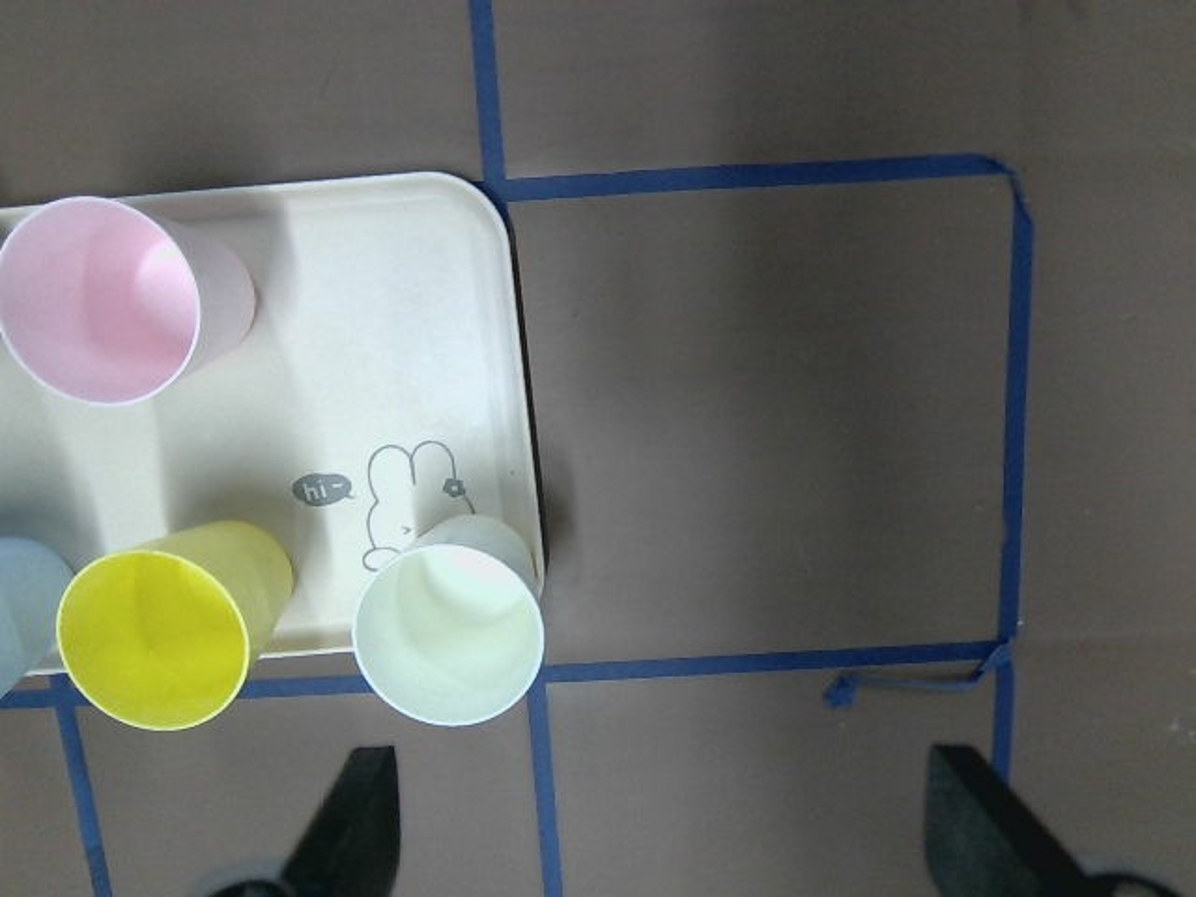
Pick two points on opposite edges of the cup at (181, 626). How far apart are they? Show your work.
True size ≈ 7.6 cm
Opposite edges: (153, 542), (211, 716)
Size in pixels = √((211 − 153)² + (716 − 542)²) = 183 px
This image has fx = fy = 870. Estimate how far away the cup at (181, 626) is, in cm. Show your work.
Depth = focal length × true size / size in pixels = 870 × 7.6 / 183 = 36.1 cm
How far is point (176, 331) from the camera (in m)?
0.397
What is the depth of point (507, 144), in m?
0.387
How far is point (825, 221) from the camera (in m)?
0.396
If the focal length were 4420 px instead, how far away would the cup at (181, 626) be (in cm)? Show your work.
Depth = focal length × true size / size in pixels = 4420 × 7.6 / 183 = 183.6 cm
